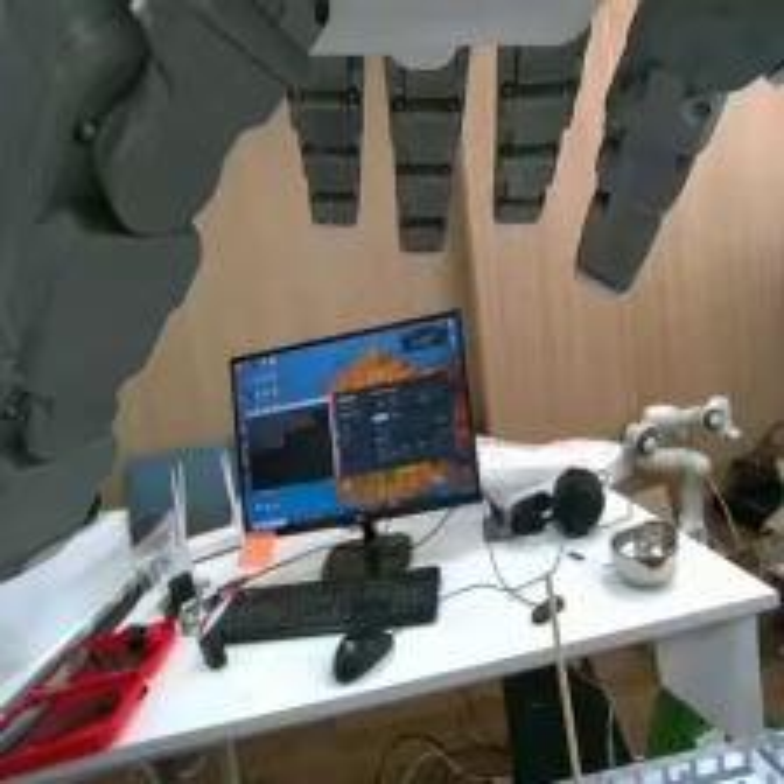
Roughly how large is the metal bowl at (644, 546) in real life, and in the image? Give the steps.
Real size ≈ 10.9 cm
Opposite edges: (644, 523), (644, 586)
Size in pixels = 586 − 523 = 63 px
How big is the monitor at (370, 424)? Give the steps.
Real size ≈ 53.2 cm
Opposite edges: (240, 443), (469, 410)
Size in pixels = √((469 − 240)² + (443 − 410)²) = 231 px
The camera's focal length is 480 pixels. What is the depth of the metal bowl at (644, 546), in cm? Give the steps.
Depth = focal length × real size / size in pixels = 480 × 10.9 / 63 = 83.0 cm
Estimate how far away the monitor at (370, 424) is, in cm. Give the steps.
Depth = focal length × real size / size in pixels = 480 × 53.2 / 231 = 110.5 cm
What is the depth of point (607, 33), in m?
2.629
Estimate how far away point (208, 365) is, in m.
2.724
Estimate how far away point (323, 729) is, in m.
1.893
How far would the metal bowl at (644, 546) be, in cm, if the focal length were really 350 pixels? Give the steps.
Depth = focal length × real size / size in pixels = 350 × 10.9 / 63 = 60.6 cm
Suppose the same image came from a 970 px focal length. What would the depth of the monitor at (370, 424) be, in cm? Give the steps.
Depth = focal length × real size / size in pixels = 970 × 53.2 / 231 = 223.4 cm
